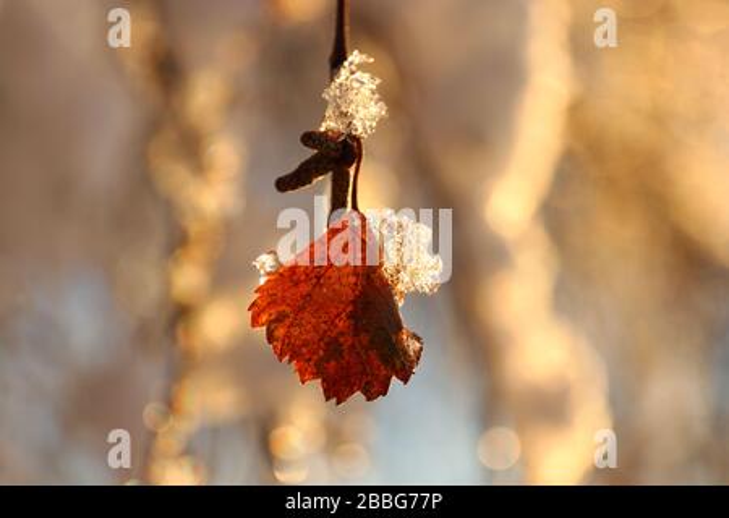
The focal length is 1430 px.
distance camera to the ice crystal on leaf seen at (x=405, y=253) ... 24.8 centimeters
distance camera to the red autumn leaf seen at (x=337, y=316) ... 24.0 centimeters
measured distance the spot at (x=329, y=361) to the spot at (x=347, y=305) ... 1.0 centimeters
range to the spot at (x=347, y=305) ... 24.0 centimeters
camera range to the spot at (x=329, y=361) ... 24.0 centimeters
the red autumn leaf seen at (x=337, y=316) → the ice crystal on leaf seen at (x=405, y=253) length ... 1.7 centimeters
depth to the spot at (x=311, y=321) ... 24.2 centimeters
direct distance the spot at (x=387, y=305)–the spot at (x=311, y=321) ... 1.3 centimeters
